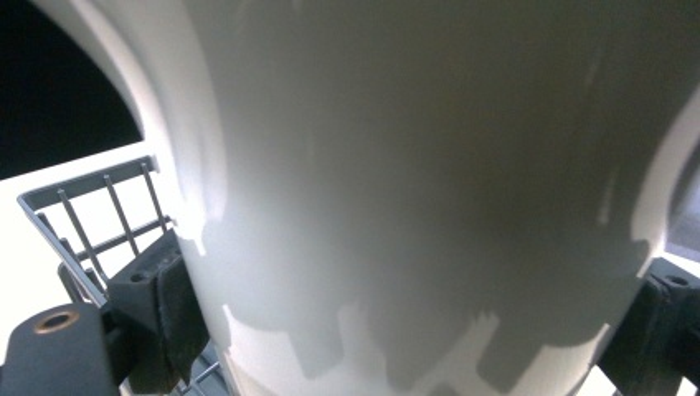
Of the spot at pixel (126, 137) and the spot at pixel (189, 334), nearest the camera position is the spot at pixel (189, 334).
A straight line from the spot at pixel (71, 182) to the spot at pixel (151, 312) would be 6.0 in long.
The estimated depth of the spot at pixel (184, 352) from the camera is 2.8 in.
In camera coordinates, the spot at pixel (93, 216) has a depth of 12.6 in.
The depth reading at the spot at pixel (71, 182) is 6.9 in.
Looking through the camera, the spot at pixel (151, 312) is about 2.5 in away.
